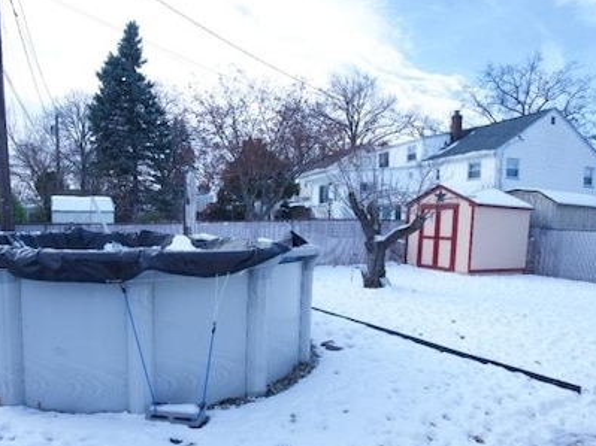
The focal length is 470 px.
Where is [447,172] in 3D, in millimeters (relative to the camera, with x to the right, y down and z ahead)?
(7019, -2340, 23193)

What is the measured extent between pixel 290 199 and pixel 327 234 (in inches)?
427

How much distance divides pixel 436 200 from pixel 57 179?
1873 cm

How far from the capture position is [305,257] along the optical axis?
504cm

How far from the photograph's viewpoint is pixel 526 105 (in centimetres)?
3182

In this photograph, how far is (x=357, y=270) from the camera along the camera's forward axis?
14.6 metres

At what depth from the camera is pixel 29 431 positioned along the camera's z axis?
3.21 metres

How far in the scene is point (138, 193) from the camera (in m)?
23.8

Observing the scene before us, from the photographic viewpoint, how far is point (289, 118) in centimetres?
2023

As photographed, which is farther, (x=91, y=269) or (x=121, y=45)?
(x=121, y=45)

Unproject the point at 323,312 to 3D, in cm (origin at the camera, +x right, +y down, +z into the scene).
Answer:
(43, 155, 797)

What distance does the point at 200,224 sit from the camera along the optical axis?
48.2 feet

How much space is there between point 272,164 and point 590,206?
11.3 metres

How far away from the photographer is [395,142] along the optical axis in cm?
2745

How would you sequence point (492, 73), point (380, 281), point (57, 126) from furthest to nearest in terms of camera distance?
point (492, 73)
point (57, 126)
point (380, 281)

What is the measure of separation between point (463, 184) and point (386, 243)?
12.5 meters

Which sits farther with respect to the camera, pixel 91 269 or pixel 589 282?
pixel 589 282

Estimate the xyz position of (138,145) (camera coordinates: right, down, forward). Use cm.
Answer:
(-820, -395, 2356)

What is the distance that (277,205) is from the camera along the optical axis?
23.1 meters

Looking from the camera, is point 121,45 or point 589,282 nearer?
point 589,282

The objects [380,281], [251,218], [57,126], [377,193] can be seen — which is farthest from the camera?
[57,126]

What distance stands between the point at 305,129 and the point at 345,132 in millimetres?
2629

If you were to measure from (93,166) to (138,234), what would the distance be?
57.4 feet
